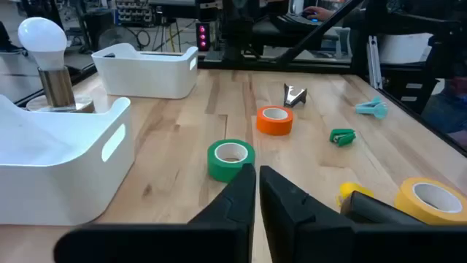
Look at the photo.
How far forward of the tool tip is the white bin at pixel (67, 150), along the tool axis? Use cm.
19.6 cm
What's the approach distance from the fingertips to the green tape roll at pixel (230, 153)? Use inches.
7.7 in
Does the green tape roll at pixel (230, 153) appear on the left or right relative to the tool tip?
left
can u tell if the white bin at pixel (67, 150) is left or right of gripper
left
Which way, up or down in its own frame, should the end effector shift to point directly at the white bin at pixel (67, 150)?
down
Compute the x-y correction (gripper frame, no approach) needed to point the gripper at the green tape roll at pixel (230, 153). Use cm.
left by 1.7 cm and down by 7.8 cm
